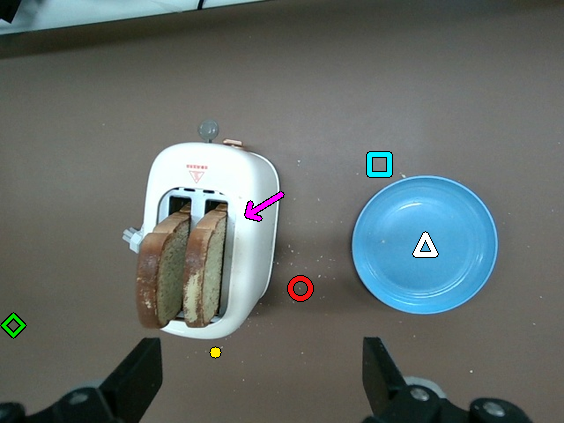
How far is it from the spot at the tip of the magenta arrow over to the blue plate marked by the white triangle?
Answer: about 11.0 inches
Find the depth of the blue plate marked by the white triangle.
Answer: about 19.5 inches
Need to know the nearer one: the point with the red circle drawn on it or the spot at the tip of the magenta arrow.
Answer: the spot at the tip of the magenta arrow
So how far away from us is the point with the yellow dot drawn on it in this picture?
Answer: about 21.8 inches
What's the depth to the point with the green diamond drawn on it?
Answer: about 23.4 inches
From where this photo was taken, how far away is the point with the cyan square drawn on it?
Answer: about 19.7 inches
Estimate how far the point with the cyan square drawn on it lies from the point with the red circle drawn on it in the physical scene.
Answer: about 8.7 inches
